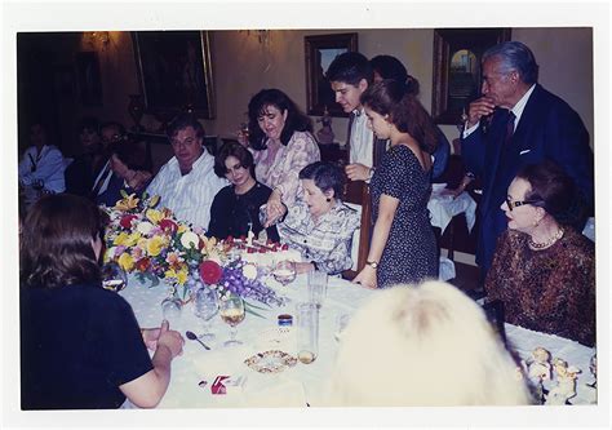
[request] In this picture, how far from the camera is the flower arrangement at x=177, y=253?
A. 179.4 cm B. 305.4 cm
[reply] B. 305.4 cm
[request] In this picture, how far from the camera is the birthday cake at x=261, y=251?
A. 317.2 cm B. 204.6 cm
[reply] A. 317.2 cm
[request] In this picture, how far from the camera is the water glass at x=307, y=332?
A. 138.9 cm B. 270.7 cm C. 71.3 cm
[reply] B. 270.7 cm
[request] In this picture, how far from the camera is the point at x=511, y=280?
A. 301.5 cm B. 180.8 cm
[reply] A. 301.5 cm
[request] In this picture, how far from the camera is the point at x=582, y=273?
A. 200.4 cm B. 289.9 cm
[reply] B. 289.9 cm
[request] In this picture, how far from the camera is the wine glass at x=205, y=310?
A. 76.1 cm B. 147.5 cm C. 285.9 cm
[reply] C. 285.9 cm
